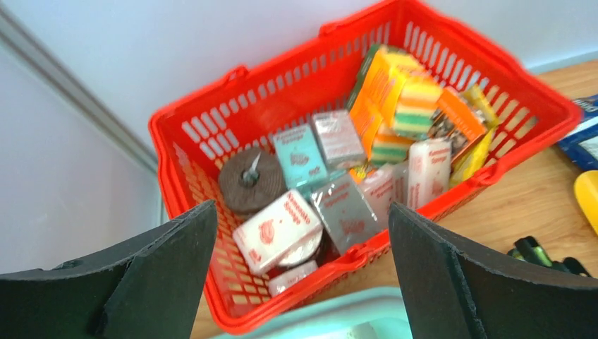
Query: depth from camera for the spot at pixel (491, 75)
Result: ~401 millimetres.
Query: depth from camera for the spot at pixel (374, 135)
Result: ~488 millimetres.
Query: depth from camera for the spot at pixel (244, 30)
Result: ~474 millimetres.
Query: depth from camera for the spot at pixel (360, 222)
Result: ~418 millimetres.
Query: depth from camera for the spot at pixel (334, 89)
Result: ~547 millimetres.
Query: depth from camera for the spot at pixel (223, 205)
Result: ~485 millimetres.
